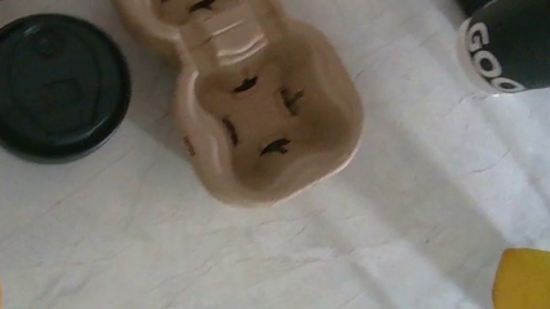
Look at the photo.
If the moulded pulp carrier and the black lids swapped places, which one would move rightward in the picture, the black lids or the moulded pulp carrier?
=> the black lids
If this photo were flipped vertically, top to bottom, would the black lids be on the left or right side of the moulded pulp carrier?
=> left
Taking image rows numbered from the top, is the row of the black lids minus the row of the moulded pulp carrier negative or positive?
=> positive
